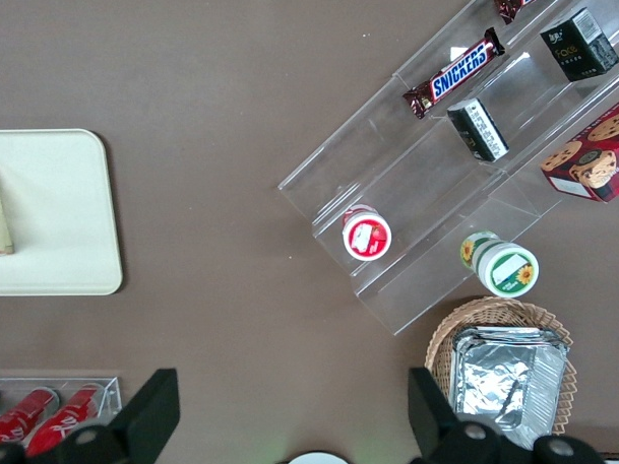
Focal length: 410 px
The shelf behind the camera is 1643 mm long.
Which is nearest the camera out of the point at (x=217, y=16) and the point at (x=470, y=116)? point at (x=470, y=116)
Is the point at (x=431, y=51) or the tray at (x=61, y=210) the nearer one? point at (x=431, y=51)
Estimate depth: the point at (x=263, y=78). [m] 0.557
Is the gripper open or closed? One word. Open
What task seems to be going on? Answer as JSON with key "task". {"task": "sorting or arranging grocery items"}
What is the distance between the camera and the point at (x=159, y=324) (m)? 0.660
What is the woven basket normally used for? Holding or carrying things
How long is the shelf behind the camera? 1643 mm
